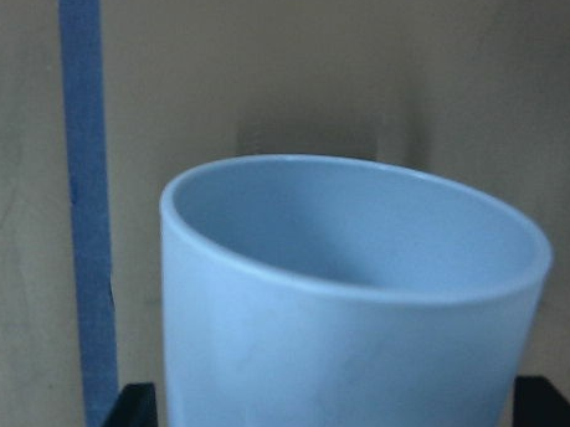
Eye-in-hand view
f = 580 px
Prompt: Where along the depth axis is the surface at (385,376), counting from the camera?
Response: The range from the camera to the surface at (385,376) is 0.093 metres.

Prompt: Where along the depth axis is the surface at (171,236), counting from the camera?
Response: The range from the camera to the surface at (171,236) is 0.106 metres.

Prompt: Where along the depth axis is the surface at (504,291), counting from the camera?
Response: The range from the camera to the surface at (504,291) is 0.106 metres.

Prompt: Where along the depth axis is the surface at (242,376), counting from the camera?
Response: The range from the camera to the surface at (242,376) is 0.096 metres.

